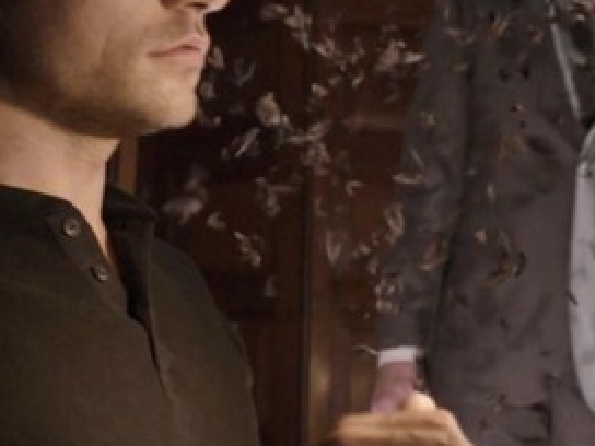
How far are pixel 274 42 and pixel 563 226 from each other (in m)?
2.64

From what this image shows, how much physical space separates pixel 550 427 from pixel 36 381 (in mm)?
2139

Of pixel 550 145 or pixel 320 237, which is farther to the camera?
pixel 320 237

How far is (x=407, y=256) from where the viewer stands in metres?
3.21

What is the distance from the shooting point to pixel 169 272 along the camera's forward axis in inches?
55.4

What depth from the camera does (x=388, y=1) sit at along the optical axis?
5845mm

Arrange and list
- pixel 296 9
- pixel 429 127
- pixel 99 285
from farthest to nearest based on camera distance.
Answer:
pixel 296 9, pixel 429 127, pixel 99 285

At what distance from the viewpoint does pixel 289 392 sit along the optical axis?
5.68 m

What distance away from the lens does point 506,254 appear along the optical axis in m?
3.21

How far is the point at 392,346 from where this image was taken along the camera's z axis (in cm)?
316

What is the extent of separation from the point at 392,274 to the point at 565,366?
308 mm

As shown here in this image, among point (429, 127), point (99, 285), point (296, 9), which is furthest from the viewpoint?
point (296, 9)

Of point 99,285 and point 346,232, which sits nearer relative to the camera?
point 99,285

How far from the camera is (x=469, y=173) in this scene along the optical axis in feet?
10.6

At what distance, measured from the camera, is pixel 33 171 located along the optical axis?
126 centimetres

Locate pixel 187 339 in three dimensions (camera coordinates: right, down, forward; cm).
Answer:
(-7, 7, 133)

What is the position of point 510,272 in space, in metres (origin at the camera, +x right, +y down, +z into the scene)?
(0.33, 0.08, 3.21)

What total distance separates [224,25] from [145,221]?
4.56 m

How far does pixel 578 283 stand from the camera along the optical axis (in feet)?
10.4

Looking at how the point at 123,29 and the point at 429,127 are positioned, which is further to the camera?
the point at 429,127

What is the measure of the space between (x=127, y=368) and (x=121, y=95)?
0.17m

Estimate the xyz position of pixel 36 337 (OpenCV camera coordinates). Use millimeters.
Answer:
(-141, 62, 1147)

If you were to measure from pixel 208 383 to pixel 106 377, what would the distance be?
0.15 metres
